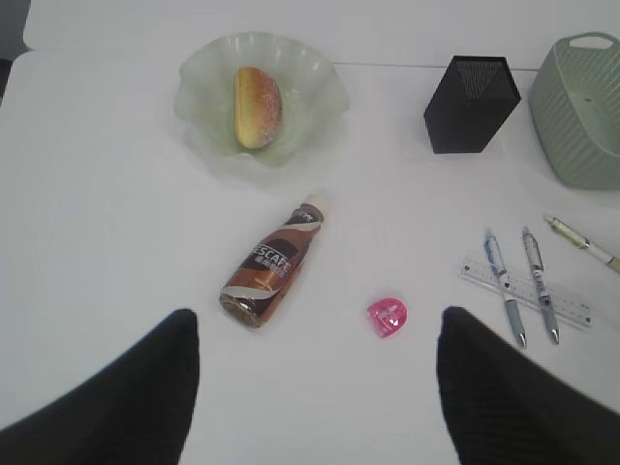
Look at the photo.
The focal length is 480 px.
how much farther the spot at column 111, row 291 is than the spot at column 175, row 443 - 409 millimetres
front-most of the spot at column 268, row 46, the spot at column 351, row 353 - the spot at column 351, row 353
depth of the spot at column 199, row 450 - 451 millimetres
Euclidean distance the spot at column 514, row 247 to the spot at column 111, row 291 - 482 millimetres
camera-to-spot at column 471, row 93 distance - 610 millimetres
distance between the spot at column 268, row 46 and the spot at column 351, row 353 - 417 millimetres
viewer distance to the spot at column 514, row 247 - 607 millimetres
